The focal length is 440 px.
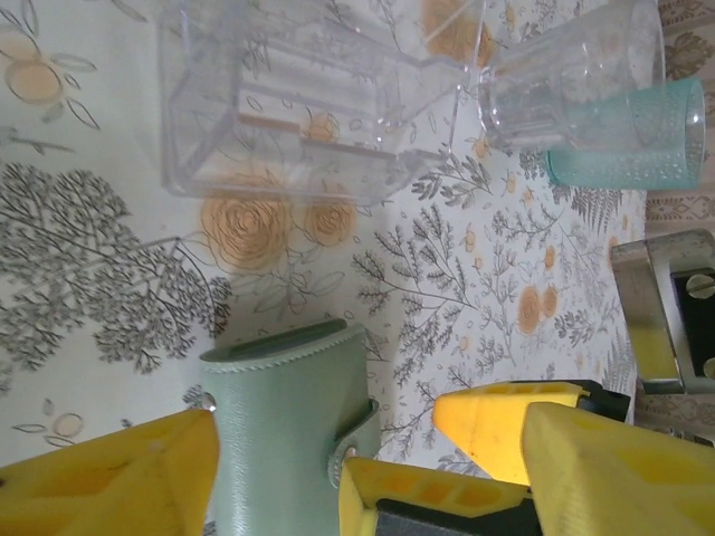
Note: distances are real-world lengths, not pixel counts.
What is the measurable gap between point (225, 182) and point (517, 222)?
240 millimetres

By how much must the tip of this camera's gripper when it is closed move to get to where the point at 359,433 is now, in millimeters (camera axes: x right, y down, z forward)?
(-3, 37, 93)

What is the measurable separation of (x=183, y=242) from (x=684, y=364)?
6.05 inches

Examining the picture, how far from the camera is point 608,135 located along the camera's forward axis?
9.66 inches

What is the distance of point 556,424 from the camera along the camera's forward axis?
0.078 metres

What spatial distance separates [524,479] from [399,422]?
8.0 cm

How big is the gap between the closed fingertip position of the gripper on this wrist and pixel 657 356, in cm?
7.3

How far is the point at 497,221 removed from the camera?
310 mm

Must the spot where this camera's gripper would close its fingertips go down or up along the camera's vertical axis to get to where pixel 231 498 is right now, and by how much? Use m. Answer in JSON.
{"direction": "down", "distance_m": 0.049}

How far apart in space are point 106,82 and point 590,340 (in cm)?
48.1

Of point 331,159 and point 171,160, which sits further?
point 331,159

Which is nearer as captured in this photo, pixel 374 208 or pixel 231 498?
pixel 231 498

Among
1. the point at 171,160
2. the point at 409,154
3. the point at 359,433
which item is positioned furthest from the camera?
the point at 409,154

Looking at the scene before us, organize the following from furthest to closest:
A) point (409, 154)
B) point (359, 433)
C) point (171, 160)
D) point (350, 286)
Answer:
point (409, 154)
point (350, 286)
point (359, 433)
point (171, 160)

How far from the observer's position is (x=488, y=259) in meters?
0.304

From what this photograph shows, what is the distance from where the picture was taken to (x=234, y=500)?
0.515ft

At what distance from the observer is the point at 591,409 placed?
164mm

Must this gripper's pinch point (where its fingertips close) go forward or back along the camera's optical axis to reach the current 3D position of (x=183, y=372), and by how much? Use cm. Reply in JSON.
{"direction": "forward", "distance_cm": 6.4}

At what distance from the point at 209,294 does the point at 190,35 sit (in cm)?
9.3

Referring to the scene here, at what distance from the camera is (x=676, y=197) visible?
60.6 centimetres

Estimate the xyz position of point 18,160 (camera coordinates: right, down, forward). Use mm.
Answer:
(-97, -31, 122)

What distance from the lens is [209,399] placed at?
6.18 inches

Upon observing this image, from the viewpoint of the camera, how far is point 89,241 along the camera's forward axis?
0.135m

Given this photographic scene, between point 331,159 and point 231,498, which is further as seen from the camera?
point 331,159

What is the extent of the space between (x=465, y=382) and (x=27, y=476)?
0.259 m

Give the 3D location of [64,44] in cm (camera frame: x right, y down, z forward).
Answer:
(-8.8, -6.7, 12.8)

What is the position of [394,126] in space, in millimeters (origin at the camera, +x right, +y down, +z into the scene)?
(18, -75, 229)
